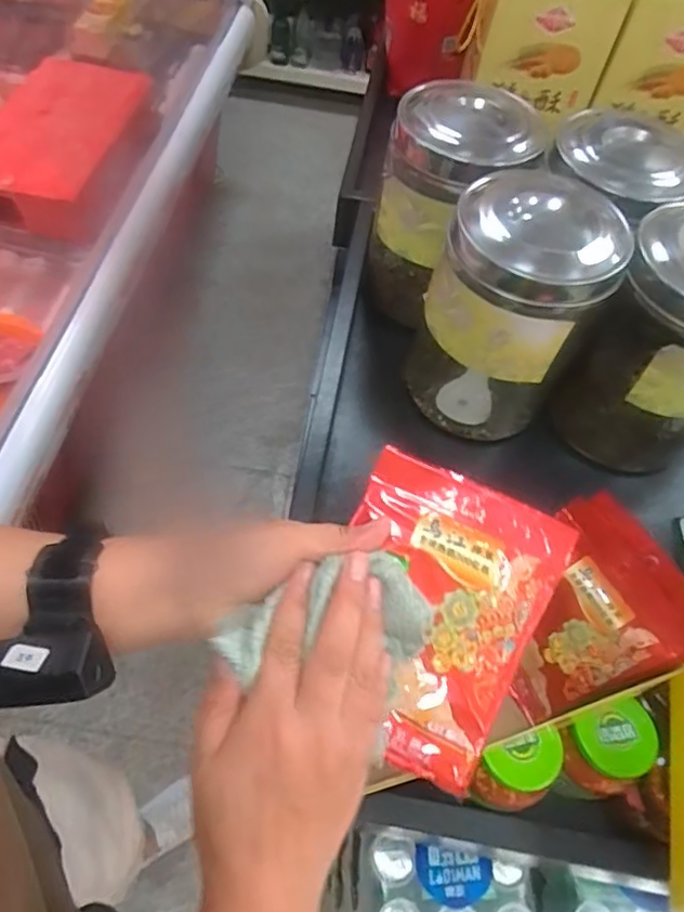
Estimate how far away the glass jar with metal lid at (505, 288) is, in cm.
73.6
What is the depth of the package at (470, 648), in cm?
36.2
